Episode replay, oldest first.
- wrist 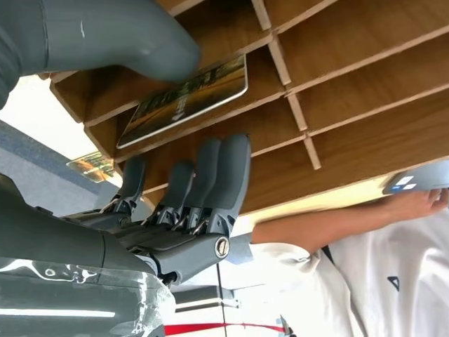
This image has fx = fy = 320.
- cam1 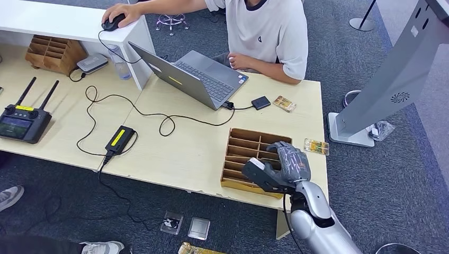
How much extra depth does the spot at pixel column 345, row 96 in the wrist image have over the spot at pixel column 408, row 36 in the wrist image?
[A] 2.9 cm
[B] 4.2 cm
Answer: A
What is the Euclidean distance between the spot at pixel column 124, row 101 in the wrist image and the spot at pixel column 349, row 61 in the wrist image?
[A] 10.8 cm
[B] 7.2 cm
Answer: A
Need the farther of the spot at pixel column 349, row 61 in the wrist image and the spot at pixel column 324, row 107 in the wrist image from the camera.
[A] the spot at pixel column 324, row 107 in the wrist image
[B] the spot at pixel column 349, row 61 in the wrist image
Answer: A
